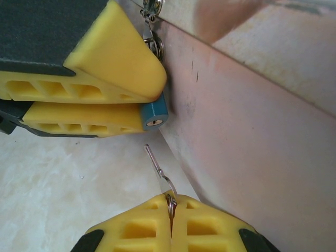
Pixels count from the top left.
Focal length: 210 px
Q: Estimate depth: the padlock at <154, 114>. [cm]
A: Approx. 9.4cm
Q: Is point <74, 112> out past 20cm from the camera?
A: Nope
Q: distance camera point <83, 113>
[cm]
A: Approx. 10.2cm
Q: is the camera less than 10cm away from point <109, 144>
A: Nope
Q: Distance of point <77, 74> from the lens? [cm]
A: Approx. 7.0cm
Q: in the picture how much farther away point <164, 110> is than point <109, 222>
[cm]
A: Approx. 2.8cm
